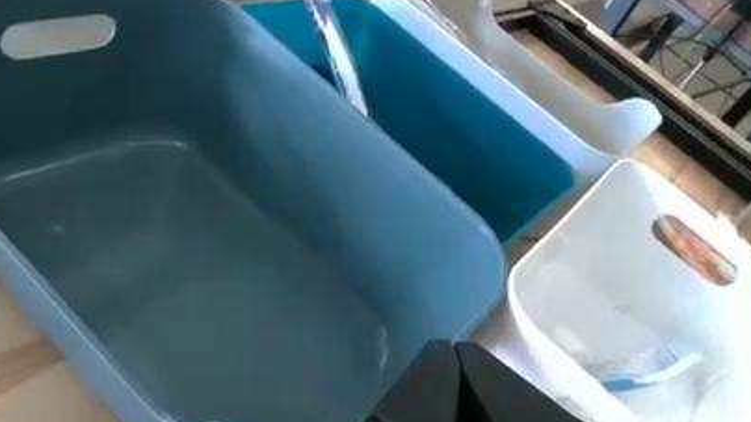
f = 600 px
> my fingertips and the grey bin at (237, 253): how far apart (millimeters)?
Roughly 192 millimeters.
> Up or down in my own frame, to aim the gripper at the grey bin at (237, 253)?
For pointing at the grey bin at (237, 253), the required vertical shift in the tool frame is down.
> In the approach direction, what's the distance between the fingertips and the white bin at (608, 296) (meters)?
0.264 meters forward.
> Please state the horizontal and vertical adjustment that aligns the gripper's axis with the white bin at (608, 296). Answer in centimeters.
Move 12.6 centimeters to the right and 9.1 centimeters down.
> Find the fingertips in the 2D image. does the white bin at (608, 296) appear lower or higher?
In the 2D image, the white bin at (608, 296) appears higher than the fingertips.
